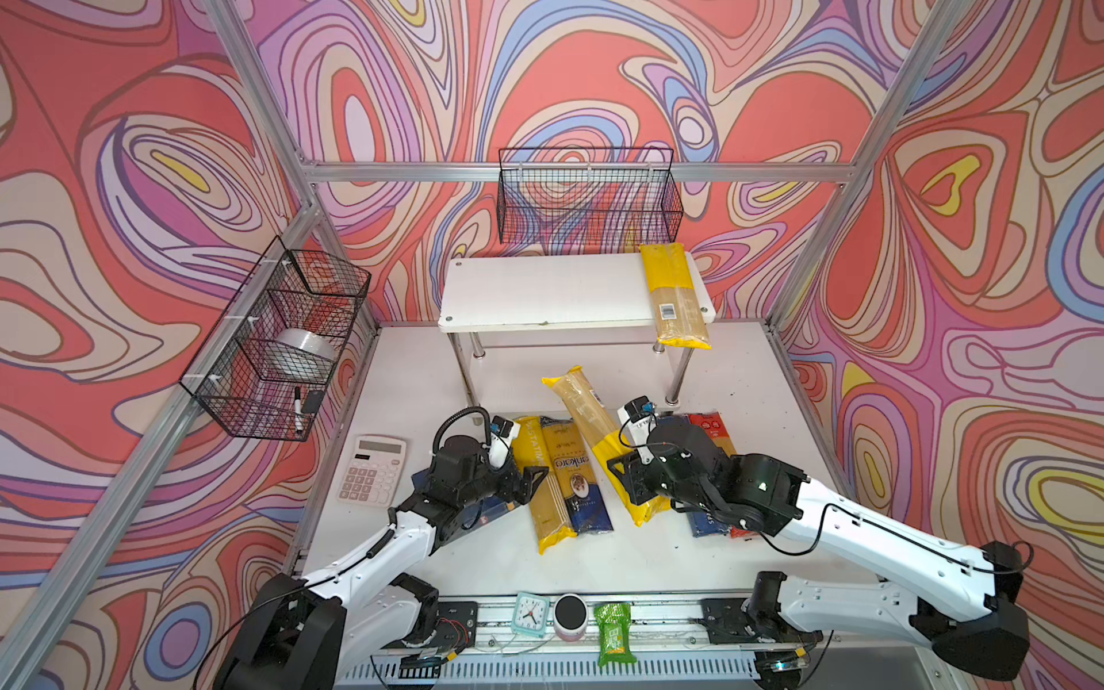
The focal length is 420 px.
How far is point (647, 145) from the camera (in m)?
0.918
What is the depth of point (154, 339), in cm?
58.9
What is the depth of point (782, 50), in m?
0.786
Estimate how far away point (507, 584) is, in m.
0.807
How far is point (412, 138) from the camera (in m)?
0.885
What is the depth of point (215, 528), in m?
0.689
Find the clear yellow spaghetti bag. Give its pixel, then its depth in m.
(678, 315), 0.727 m
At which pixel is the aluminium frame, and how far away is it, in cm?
(104, 525), 49.5 cm
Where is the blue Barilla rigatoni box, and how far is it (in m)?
(495, 504), 0.825 m
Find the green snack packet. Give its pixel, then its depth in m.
(615, 620), 0.743 m
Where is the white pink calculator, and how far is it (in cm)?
(372, 478), 90.4 cm
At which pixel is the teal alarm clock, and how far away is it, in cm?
(530, 610), 74.3 cm
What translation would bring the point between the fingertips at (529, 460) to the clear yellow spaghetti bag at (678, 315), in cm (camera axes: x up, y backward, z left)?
27.7, 12.0, -26.6
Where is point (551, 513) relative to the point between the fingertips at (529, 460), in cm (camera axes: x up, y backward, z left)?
-11.0, -0.6, -4.5
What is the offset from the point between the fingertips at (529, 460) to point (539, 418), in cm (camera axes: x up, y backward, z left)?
6.4, -15.8, -1.3
